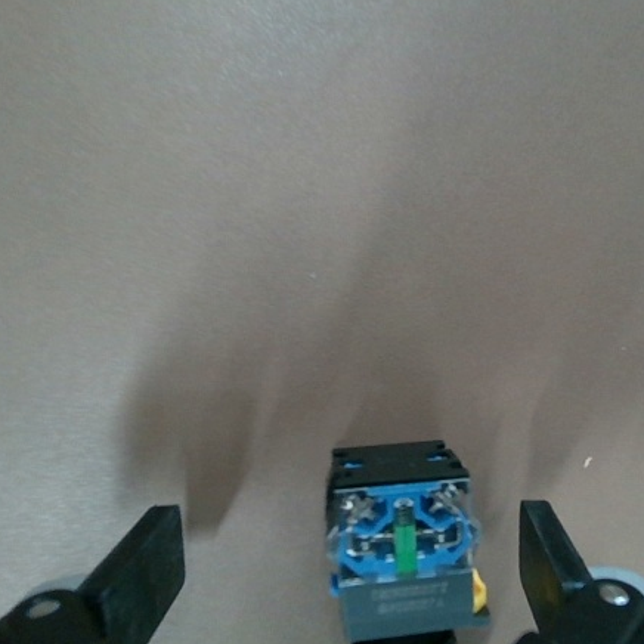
From the viewpoint of this photo, the blue-bodied button located at (403,545) is 0.136 m away.
Relative to the jaws, the side-to-side position of the blue-bodied button located at (403,545) is 0.014 m to the right.
